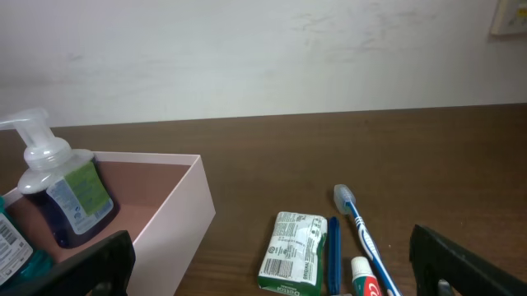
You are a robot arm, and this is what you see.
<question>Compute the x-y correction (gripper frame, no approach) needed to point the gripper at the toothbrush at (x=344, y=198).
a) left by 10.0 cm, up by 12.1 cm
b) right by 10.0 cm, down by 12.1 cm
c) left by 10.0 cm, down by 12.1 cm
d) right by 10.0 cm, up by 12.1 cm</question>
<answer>b</answer>
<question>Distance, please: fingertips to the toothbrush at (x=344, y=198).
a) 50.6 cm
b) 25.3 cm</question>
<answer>b</answer>
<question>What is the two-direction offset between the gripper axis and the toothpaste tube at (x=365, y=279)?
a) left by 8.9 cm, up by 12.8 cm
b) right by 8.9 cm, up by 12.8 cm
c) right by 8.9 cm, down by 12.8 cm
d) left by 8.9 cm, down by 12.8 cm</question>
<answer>c</answer>
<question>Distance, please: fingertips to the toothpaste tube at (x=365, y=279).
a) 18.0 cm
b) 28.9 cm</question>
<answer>a</answer>
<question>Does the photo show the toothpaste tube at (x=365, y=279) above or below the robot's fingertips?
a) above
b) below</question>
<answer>b</answer>
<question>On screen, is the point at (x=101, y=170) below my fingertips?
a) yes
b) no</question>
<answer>b</answer>
